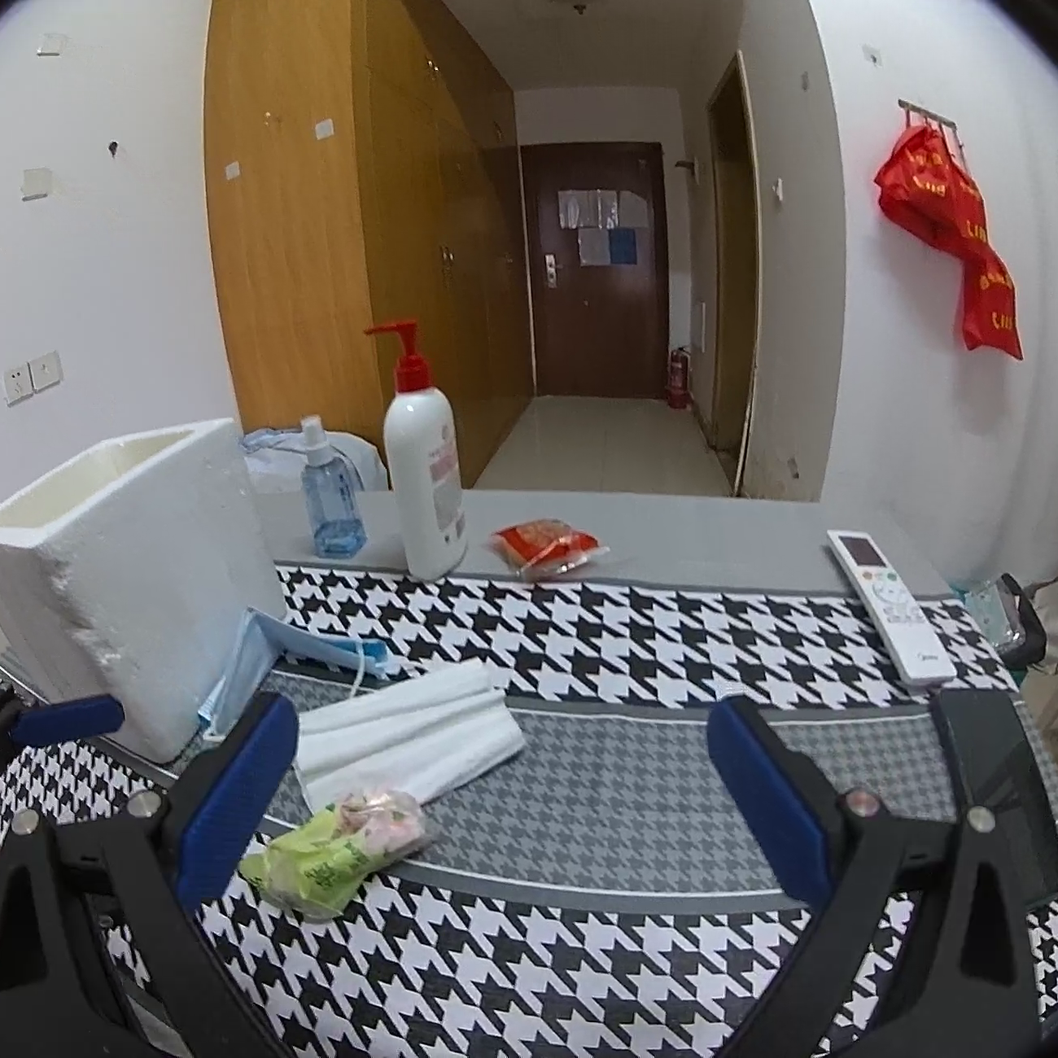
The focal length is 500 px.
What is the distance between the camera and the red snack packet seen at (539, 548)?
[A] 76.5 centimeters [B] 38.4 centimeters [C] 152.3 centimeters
B
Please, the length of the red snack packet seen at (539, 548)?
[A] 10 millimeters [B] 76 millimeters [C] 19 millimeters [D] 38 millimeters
B
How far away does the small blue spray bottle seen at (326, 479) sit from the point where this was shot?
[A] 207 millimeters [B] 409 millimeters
B
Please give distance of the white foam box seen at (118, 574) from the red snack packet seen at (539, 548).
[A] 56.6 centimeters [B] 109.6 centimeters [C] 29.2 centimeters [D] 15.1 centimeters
C
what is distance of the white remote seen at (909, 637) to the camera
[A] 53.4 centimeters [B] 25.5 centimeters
B
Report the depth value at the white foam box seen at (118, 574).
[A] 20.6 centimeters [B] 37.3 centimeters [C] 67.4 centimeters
A
